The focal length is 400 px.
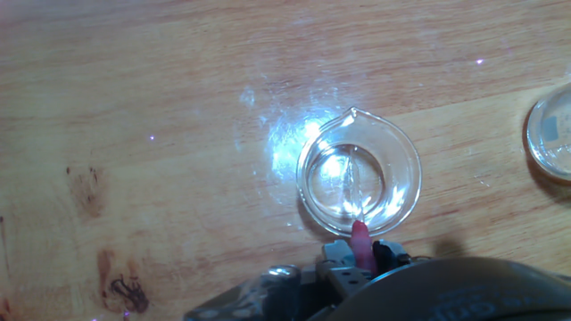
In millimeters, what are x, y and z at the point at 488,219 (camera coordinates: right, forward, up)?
(152, 313, -44)

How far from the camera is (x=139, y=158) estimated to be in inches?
12.85

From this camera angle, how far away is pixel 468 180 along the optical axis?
31.6 cm

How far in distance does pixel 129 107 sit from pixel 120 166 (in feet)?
0.159

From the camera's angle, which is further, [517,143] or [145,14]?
[145,14]

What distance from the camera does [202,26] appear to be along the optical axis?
336 millimetres

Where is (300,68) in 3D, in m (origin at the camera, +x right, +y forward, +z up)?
(0.007, 0.329, 0.078)

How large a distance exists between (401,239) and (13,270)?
0.307m

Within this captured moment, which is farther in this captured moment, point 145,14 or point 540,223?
point 145,14

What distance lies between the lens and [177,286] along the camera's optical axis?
1.038ft

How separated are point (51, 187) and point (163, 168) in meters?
0.092

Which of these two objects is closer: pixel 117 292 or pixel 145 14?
pixel 117 292

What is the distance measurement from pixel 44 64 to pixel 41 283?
177 mm

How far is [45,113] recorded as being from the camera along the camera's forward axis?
1.090 feet

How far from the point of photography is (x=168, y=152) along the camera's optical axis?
0.326 m

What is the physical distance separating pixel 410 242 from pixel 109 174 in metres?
0.245

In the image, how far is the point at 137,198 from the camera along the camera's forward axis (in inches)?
12.74

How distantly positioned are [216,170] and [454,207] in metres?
0.189

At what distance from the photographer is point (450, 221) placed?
31.4 cm

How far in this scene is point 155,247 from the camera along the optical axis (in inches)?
12.58

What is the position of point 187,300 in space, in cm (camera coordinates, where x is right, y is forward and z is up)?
(-8.1, 31.5, -10.6)
